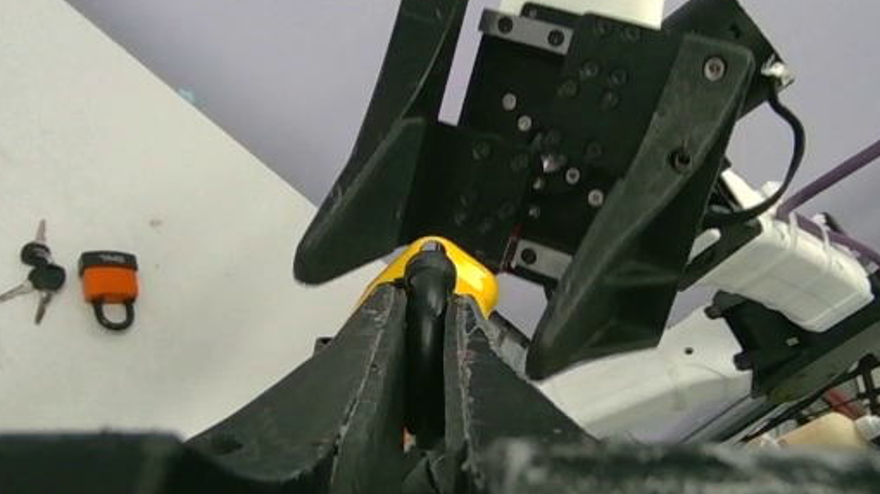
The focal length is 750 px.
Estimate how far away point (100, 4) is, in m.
0.920
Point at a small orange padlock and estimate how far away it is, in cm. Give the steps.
Position in the image: (109, 268)
Opposite edges: (107, 251), (107, 329)
Apparent span = 329 - 251 = 78 px
Physical span ≈ 6.7 cm
Distance from the camera = focal length * physical span / apparent span = 750 * 6.7 / 78 = 64.4 cm
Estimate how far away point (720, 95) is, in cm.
22.7
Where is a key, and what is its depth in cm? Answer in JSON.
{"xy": [47, 273], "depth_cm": 61.7}
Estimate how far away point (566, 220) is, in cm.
27.3
